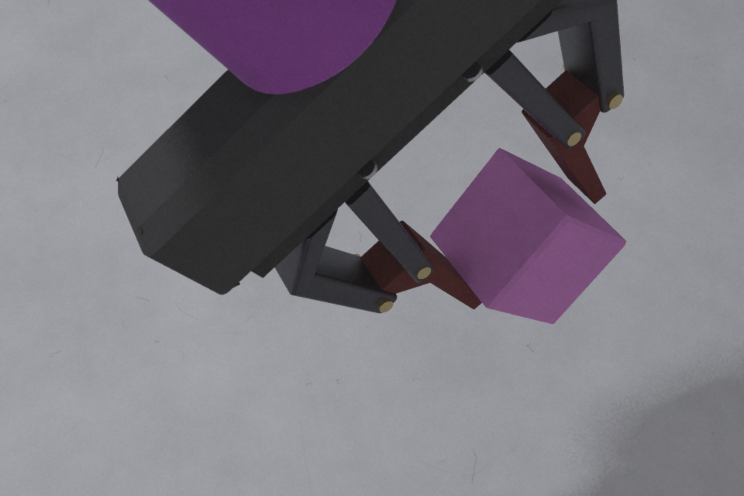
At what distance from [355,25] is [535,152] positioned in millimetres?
360

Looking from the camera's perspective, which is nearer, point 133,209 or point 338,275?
point 133,209

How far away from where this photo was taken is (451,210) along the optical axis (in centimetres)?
26.4

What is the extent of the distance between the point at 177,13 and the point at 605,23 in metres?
0.111

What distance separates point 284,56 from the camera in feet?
0.493

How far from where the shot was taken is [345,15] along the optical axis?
0.485 feet

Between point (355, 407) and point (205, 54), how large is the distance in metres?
0.266

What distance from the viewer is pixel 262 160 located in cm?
17.2

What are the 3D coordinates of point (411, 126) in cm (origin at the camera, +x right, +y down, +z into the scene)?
(1.0, -2.9, 19.4)

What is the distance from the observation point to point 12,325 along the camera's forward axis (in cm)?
44.5

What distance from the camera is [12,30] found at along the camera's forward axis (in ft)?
1.808

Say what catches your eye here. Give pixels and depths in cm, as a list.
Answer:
- block (525, 239): 24.1 cm

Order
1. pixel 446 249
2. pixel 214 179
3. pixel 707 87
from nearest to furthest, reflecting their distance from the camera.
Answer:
pixel 214 179
pixel 446 249
pixel 707 87

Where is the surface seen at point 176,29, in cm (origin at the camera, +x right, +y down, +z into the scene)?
(-13.5, -15.0, 54.9)

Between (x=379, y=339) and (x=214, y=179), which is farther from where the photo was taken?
(x=379, y=339)

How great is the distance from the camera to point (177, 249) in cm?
17.7

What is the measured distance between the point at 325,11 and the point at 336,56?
0.010 m

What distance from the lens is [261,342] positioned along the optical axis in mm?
437
